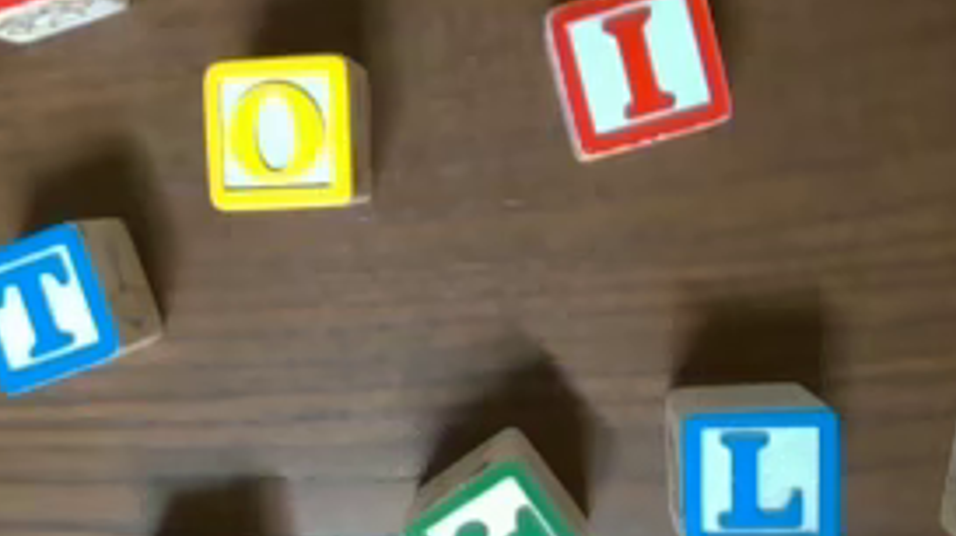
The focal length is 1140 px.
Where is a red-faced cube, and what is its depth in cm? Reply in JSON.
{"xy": [632, 43], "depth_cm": 21.6}
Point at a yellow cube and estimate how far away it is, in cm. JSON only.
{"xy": [288, 155], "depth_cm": 23.0}
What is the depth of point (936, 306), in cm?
24.4
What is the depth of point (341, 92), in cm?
22.6
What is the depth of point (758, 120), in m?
0.24
